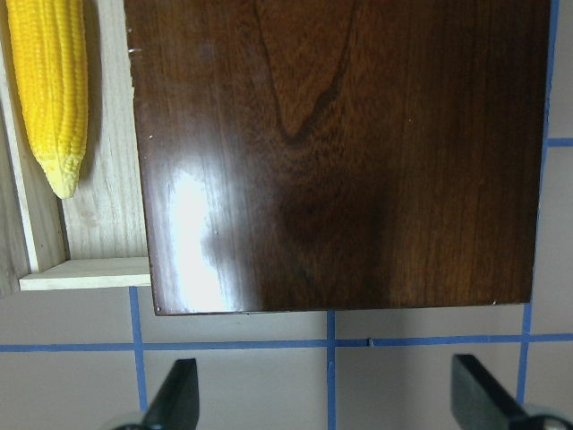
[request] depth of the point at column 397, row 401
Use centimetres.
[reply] Somewhere near 53 centimetres.
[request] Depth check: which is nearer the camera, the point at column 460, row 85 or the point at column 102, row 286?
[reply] The point at column 460, row 85 is nearer the lens.
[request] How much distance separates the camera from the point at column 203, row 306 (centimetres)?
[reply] Its depth is about 29 centimetres.
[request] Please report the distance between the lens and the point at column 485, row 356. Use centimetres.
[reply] I'd estimate 52 centimetres.
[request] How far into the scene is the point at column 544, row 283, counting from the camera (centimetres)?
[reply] It's about 50 centimetres away.
